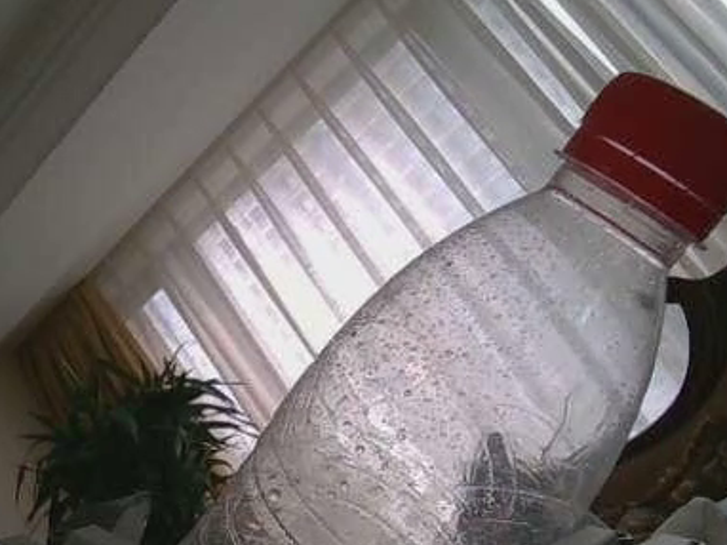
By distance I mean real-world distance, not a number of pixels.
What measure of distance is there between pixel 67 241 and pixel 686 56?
2.045m

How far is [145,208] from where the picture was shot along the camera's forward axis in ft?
9.072

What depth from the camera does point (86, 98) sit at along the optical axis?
6.521ft

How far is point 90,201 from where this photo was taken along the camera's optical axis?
2.430 m

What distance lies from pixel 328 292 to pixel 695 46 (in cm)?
134.8

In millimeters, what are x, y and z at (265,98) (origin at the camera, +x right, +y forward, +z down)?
(-364, 2778, -637)

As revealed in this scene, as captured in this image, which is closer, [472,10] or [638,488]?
[638,488]

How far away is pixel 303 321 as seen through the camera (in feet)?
8.890

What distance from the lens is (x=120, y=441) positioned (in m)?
1.988

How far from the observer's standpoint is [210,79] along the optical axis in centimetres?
231.9

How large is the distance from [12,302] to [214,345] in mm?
769

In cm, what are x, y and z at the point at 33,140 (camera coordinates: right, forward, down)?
(-93.1, 205.5, -37.4)

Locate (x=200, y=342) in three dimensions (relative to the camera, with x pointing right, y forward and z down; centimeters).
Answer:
(-64.3, 289.0, 27.6)

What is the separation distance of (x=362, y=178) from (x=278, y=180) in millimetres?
328

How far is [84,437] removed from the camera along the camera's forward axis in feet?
6.764

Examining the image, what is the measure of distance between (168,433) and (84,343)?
106.5 centimetres

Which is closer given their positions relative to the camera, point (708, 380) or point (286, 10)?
point (708, 380)

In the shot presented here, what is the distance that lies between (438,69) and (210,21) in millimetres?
816

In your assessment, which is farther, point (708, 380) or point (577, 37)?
point (577, 37)

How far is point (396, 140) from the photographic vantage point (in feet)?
8.497

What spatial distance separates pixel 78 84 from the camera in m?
1.992
